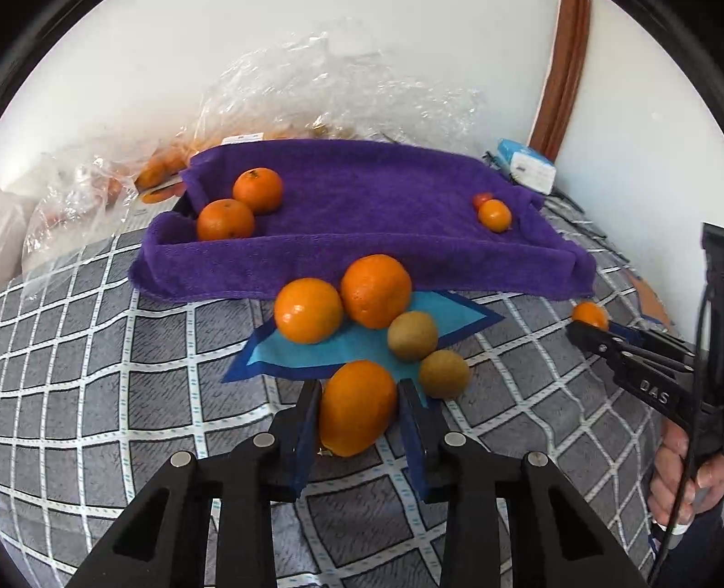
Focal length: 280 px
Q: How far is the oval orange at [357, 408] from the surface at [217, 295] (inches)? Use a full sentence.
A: The surface at [217, 295] lies at a distance from the oval orange at [357, 408] of about 4.3 inches.
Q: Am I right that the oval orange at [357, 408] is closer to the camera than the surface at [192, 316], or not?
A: Yes
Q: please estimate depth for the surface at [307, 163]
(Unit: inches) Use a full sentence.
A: The surface at [307, 163] lies at roughly 11.2 inches from the camera.
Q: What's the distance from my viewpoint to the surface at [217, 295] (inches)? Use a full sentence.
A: The surface at [217, 295] appears at a camera distance of 6.0 inches.
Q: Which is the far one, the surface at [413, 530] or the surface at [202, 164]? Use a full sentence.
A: As for the surface at [413, 530] and the surface at [202, 164], the farther away is the surface at [202, 164].
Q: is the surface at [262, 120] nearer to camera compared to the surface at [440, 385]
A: No
